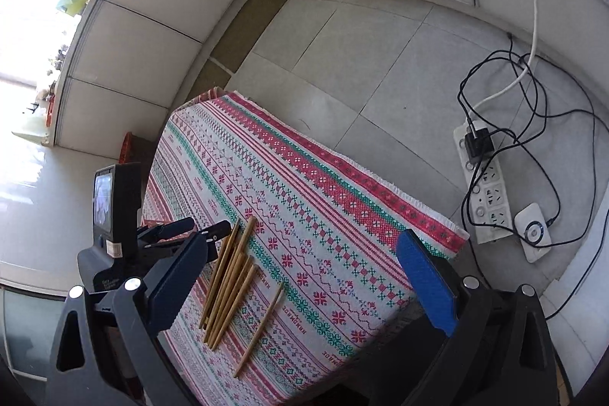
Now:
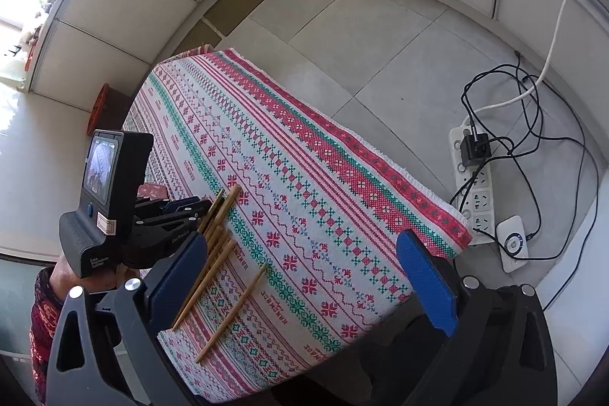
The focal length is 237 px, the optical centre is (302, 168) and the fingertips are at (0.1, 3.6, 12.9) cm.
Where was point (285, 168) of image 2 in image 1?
[289, 198]
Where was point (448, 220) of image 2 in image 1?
[435, 226]
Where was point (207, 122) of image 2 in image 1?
[223, 164]
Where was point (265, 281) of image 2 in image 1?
[284, 297]
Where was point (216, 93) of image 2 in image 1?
[226, 136]
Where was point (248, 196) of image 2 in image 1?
[263, 226]
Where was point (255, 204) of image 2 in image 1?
[270, 231]
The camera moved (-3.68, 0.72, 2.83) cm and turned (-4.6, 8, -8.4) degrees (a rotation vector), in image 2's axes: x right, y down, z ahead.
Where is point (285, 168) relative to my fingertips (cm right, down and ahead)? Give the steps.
Same point in image 1: (289, 198)
Lens distortion: small
Corrected for the turn = (289, 198) rotated by (4.6, -8, 8.4) degrees = (253, 175)
Shift in x = 253 - 285 = -32 px
Pixels from centre = 253 - 302 = -49 px
Depth = (focal length · move right - pixels from centre · move ahead) / shift = (237 · (-3.68) - (-49) · 2.83) / (-32) = (-872.16 - (-138.67)) / (-32) = -733.49 / (-32) = 22.9 cm
Right of the camera = (x - centre x) · depth / focal length = (285 - 302) · 22.9 / 237 = -1.6 cm
Down from the camera = (y - centre y) · depth / focal length = (168 - 168) · 22.9 / 237 = 0.0 cm
From the fingertips = (right, down, depth) - fingertips = (-1.6, 0.0, 22.9) - (0.1, 3.6, 12.9) = (-1.7, -3.6, 10.0) cm
Between the fingers? no
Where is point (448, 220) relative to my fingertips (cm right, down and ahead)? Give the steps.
Same point in image 1: (435, 226)
Lens distortion: too large to triangulate
Estimated depth ≈ 15.7 cm
Right of the camera ≈ 11.5 cm
Down from the camera ≈ 4.0 cm
From the fingertips = (right, down, depth) - fingertips = (11.5, 4.0, 15.7) - (0.1, 3.6, 12.9) = (11.4, 0.4, 2.8) cm
Between the fingers? no
